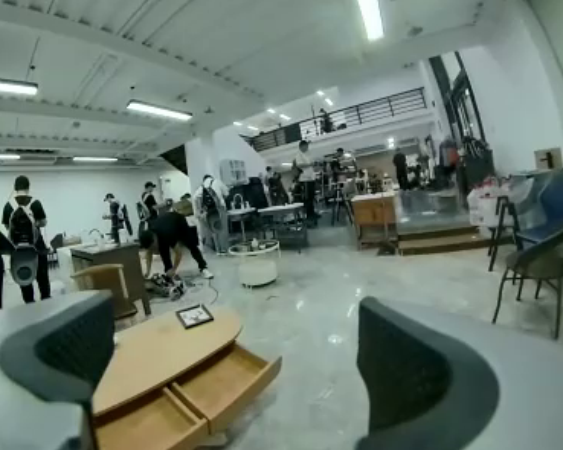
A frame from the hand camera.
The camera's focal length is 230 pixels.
Question: Of the surface at <315, 223> and the surface at <78, 252>, which has the smaller depth?
1. the surface at <78, 252> 2. the surface at <315, 223>
Answer: 1

Question: Please estimate how far the surface at <205, 52> lies from the surface at <78, 252>.
1. 5.69 m 2. 2.71 m 3. 1.29 m
Answer: 2

Question: what depth is the surface at <165, 55> at
1. 1.15 m 2. 1.97 m
Answer: 2

Question: Relative to the camera, is the surface at <101, 244> farther off than the surface at <331, 250>?
1. Yes 2. No
Answer: 2

Question: Camera distance of the surface at <366, 49>?
1. 2.75 m 2. 1.77 m 3. 4.28 m
Answer: 1

Question: Distance of the surface at <205, 52> from the lens?
1. 4.58 m 2. 0.50 m 3. 2.19 m 4. 1.05 m
Answer: 3

